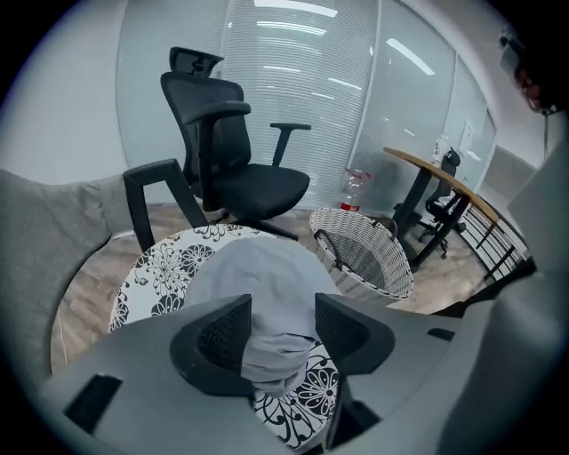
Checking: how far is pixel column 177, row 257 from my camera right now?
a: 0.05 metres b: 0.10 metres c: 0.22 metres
c

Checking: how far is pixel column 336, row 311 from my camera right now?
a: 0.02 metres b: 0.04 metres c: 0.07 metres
c

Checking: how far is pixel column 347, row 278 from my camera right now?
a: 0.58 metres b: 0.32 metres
b

